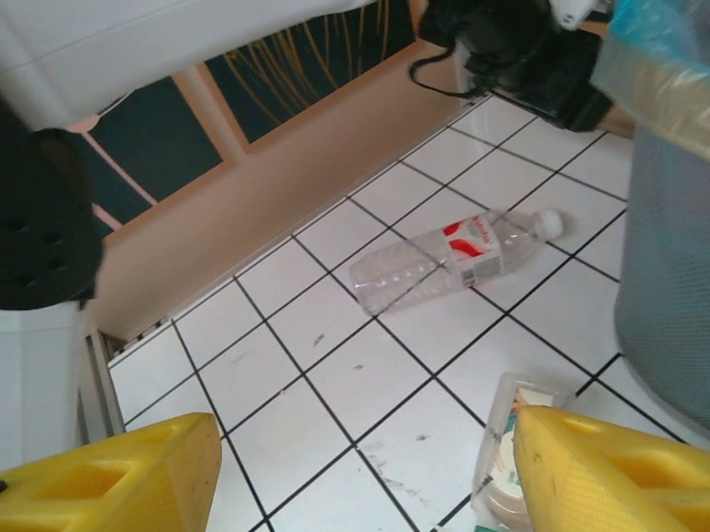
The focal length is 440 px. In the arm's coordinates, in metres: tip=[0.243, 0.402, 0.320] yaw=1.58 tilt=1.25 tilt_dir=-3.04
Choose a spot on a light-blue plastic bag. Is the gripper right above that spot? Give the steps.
Light-blue plastic bag: at (666, 33)
Spot straight below the gripper: below the image
Gap right in the image ≈ 0.137 m
Gap up in the image ≈ 0.166 m
Image right, in the arm's axes = (cos(yaw), sin(yaw)) = (cos(1.58), sin(1.58)) = (-0.009, 1.000)
Image up, in the arm's axes = (-sin(yaw), cos(yaw)) = (-1.000, -0.009)
Move = gap right * image right + gap up * image up = 0.137 * (-0.009, 1.000) + 0.166 * (-1.000, -0.009) = (-0.167, 0.136) m
Target = tip + move = (0.243, 0.402) + (-0.167, 0.136) = (0.076, 0.538) m
Distance to move = sqrt((-0.167)^2 + 0.136^2) = 0.215 m
Lined up (within 0.02 m)? 0.215 >= 0.02, so no
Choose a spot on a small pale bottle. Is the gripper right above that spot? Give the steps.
Small pale bottle: at (505, 466)
Spot straight below the gripper: below the image
Gap right in the image ≈ 0.035 m
Gap up in the image ≈ 0.075 m
Image right, in the arm's axes = (cos(yaw), sin(yaw)) = (cos(1.58), sin(1.58)) = (-0.009, 1.000)
Image up, in the arm's axes = (-sin(yaw), cos(yaw)) = (-1.000, -0.009)
Move = gap right * image right + gap up * image up = 0.035 * (-0.009, 1.000) + 0.075 * (-1.000, -0.009) = (-0.075, 0.034) m
Target = tip + move = (0.243, 0.402) + (-0.075, 0.034) = (0.168, 0.436) m
Distance to move = sqrt((-0.075)^2 + 0.034^2) = 0.082 m
Lined up (within 0.02 m)? 0.082 >= 0.02, so no
